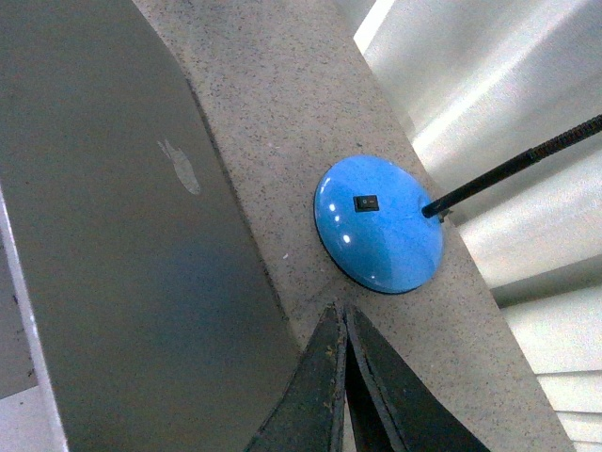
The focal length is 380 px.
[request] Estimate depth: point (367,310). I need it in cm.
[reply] 32.1
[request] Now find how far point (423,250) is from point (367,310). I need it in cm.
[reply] 8.0
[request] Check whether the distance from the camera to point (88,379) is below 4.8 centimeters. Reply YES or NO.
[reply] NO
